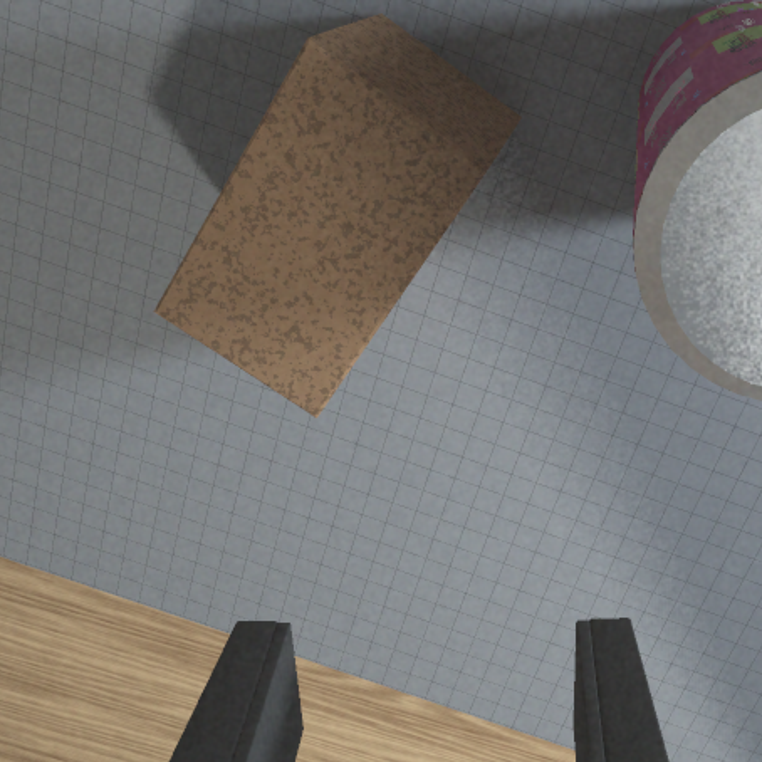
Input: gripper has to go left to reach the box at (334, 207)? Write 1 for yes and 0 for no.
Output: 1
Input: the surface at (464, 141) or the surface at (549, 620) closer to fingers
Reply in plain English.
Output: The surface at (464, 141) — that one's closer.
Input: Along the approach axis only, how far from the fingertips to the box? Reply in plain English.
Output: 11.7 centimeters.
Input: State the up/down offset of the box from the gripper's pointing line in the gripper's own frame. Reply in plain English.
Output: I'd say 3.0 centimeters up.
